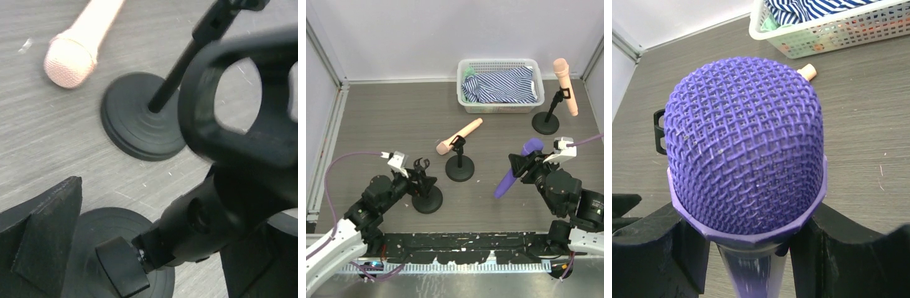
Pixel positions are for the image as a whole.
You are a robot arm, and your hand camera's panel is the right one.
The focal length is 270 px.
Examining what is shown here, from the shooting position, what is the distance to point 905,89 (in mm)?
413

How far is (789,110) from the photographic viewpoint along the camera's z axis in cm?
7.1

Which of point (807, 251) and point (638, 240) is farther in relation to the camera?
point (807, 251)

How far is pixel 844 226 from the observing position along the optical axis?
0.082 m

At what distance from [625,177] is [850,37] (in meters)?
0.571

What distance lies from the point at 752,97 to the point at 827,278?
0.167 ft

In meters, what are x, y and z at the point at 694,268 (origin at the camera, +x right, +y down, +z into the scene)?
(-0.025, 0.045, 0.099)

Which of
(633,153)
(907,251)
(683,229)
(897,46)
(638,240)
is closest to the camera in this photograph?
(907,251)

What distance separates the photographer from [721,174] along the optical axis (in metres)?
0.070

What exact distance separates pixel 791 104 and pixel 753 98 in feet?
0.034

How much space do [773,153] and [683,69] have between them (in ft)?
2.372

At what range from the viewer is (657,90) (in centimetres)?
73.8

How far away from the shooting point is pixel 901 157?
372mm

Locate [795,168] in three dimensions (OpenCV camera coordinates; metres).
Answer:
(0.009, 0.005, 0.073)

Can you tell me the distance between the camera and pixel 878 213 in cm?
35.5

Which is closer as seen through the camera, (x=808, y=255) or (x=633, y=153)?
(x=808, y=255)

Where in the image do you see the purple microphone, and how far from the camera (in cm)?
(747, 155), 6.8 cm

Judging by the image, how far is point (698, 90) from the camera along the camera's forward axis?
2.90 inches
